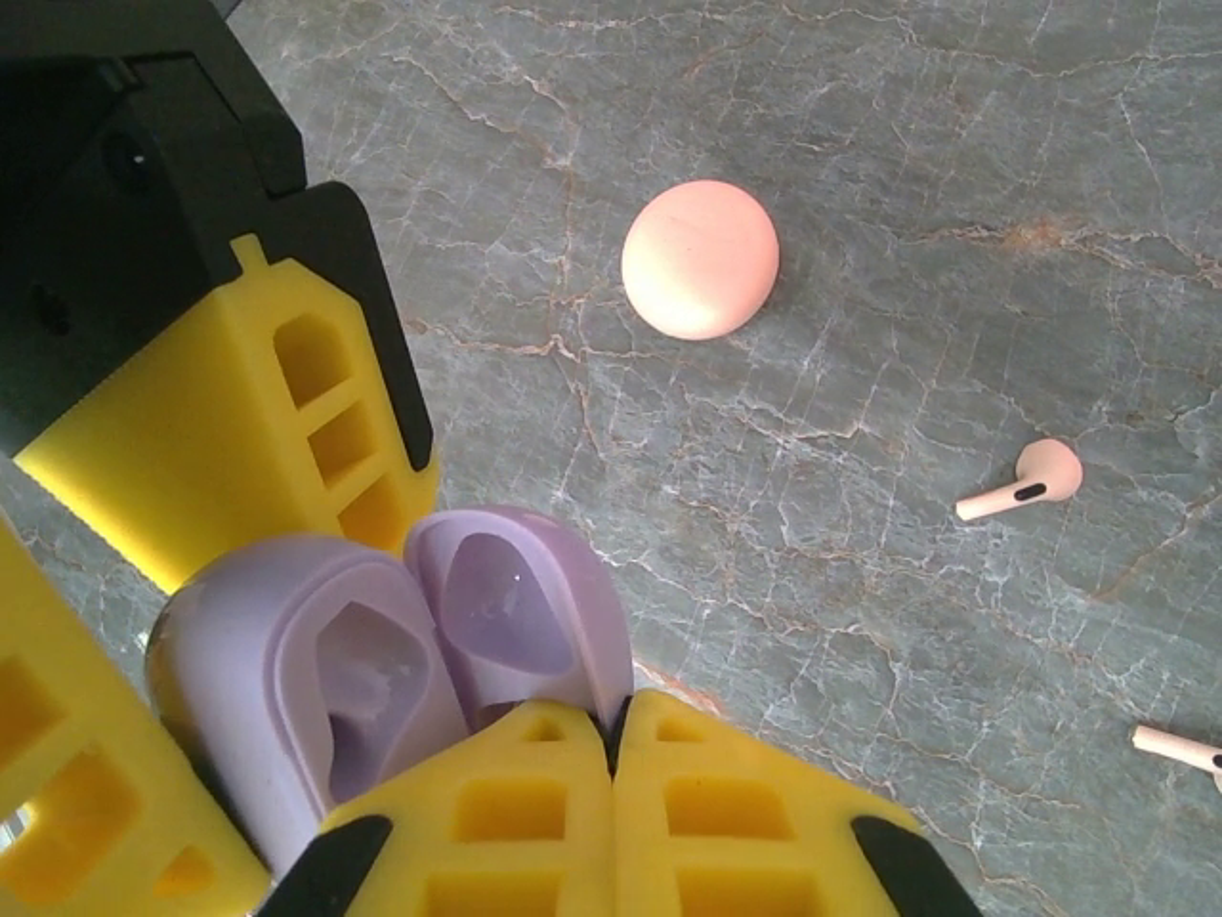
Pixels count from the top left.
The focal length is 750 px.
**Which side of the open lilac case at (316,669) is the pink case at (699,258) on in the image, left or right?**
right

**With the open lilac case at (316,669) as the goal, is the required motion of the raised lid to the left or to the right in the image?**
left

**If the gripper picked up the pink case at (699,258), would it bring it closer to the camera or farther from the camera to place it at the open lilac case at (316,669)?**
closer

